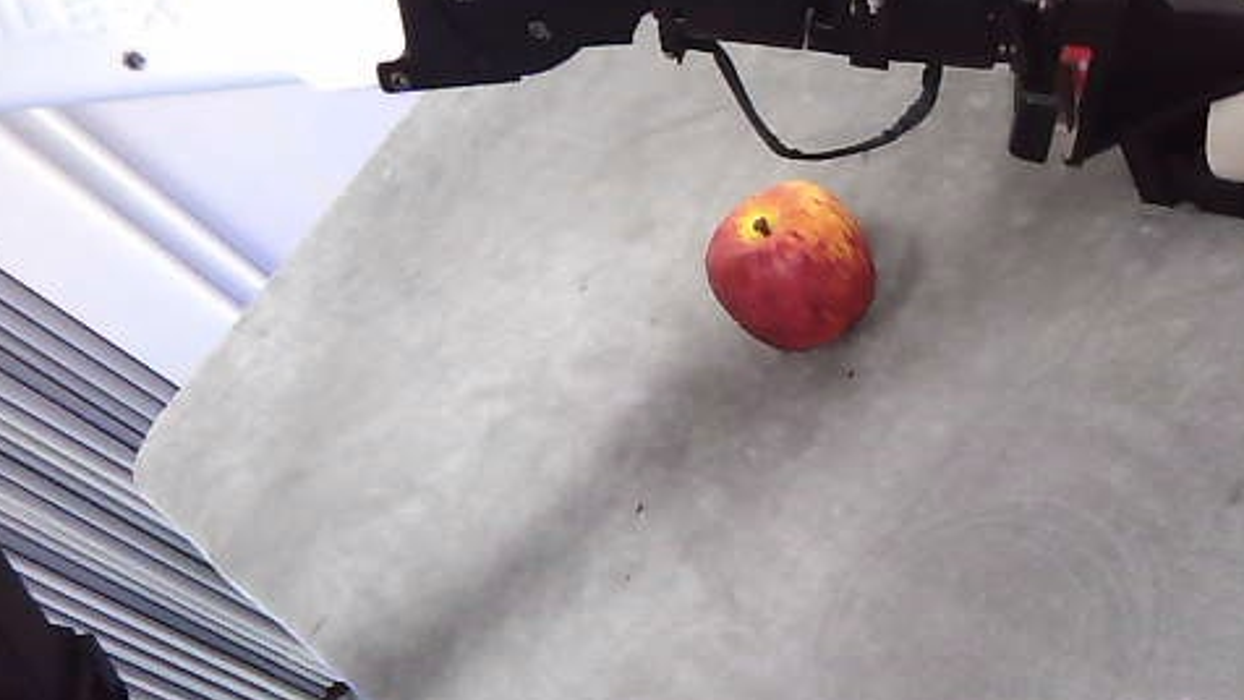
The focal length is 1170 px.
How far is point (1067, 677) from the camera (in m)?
0.417
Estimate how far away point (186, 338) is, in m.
1.464
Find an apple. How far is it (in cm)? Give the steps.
Pixel: (790, 267)
Endpoints: (742, 203), (843, 329)
Size in pixels = sqrt((843 - 742)^2 + (329 - 203)^2) = 161 px
Actual size: about 7.4 cm
Depth = focal length * actual size / size in pixels = 1170 * 7.4 / 161 = 53.8 cm
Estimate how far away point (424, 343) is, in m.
0.735
